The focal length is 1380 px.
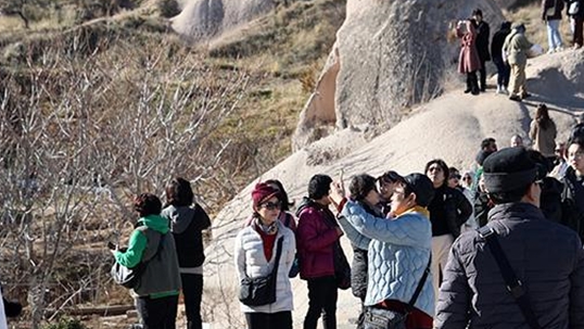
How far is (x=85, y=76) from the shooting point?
909 inches

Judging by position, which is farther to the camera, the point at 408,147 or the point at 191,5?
the point at 191,5

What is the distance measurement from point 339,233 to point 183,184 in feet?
5.21

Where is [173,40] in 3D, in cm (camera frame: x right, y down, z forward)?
(-366, -381, 4276)

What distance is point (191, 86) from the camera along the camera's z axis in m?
24.2

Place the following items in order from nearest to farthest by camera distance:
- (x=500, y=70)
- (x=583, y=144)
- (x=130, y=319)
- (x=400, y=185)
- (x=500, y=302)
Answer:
1. (x=500, y=302)
2. (x=400, y=185)
3. (x=583, y=144)
4. (x=130, y=319)
5. (x=500, y=70)

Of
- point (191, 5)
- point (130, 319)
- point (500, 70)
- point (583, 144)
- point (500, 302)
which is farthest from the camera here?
point (191, 5)

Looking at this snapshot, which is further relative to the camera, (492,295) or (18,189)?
(18,189)

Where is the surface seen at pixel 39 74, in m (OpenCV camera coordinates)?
(-4.72, -1.69, 26.05)

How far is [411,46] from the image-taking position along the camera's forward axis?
1065 inches

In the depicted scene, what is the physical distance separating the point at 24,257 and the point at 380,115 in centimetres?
939

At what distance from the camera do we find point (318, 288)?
37.9ft

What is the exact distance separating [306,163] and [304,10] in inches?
770

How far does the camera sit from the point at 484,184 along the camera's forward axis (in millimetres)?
5654

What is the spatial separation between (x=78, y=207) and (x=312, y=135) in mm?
8632

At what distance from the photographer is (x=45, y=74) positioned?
26.2 meters

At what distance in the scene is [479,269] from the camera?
5.64 m

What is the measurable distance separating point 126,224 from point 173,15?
24.4 m

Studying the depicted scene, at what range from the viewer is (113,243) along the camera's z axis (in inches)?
740

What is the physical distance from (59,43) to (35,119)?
874 centimetres

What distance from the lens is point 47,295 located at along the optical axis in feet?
69.3

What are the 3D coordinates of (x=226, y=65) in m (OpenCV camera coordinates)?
(-1.95, -2.94, 41.23)

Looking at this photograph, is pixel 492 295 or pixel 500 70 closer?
pixel 492 295
